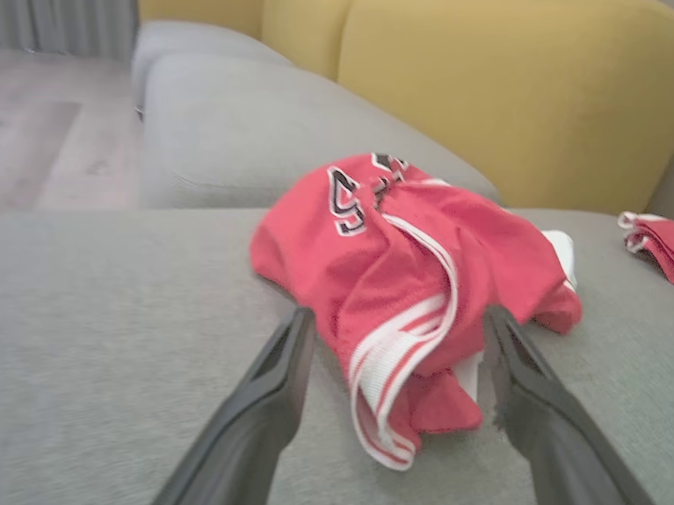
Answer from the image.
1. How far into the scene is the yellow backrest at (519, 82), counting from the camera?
Approx. 76.8 centimeters.
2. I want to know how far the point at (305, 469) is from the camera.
Approx. 17.2 centimeters.
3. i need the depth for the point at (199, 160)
Approx. 60.9 centimeters.
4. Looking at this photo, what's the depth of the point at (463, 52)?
Approx. 92.1 centimeters.
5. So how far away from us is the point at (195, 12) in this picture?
Approx. 246.7 centimeters.
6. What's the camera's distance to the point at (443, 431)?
Approx. 19.4 centimeters.
